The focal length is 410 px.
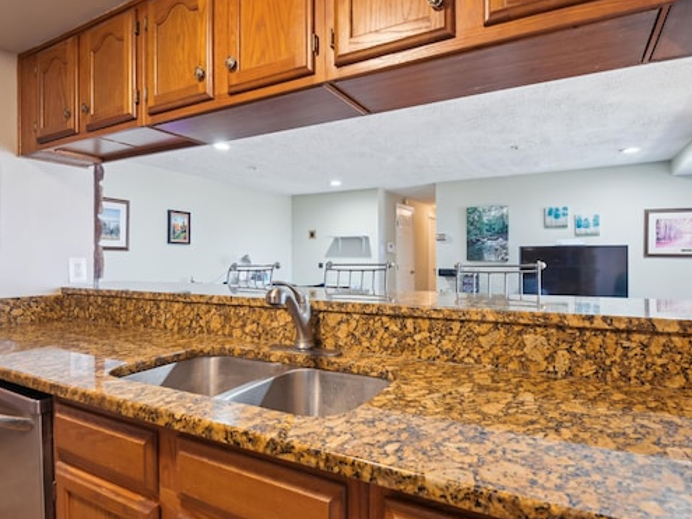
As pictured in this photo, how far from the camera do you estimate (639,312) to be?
1.04m

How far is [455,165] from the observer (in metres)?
4.89

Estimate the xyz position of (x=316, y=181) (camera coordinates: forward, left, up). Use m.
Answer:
(5.87, 0.42, 1.13)

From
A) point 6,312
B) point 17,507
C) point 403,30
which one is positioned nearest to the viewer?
point 403,30

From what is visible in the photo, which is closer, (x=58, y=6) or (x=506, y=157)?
(x=58, y=6)

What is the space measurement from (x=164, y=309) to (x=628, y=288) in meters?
5.30

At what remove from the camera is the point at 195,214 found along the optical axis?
18.0 feet

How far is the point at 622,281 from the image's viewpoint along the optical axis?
16.4 ft

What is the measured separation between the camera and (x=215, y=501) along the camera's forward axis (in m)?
0.81

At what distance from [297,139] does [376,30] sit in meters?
2.78

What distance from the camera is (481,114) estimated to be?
3064 mm

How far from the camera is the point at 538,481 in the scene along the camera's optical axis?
0.56 metres

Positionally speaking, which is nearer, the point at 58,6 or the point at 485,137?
the point at 58,6

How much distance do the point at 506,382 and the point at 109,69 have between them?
169cm

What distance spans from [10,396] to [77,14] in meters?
1.36

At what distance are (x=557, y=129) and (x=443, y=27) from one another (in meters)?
3.06

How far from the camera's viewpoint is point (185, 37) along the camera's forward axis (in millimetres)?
1333

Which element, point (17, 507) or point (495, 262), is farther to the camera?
point (495, 262)

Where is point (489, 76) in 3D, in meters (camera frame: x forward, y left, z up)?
(1.08, -0.38, 0.48)

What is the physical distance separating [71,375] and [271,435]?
28.1 inches

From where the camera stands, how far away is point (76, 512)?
42.0 inches

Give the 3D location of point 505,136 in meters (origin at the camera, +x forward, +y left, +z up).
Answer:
(3.67, -1.42, 1.10)

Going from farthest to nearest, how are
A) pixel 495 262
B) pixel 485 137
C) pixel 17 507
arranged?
1. pixel 495 262
2. pixel 485 137
3. pixel 17 507
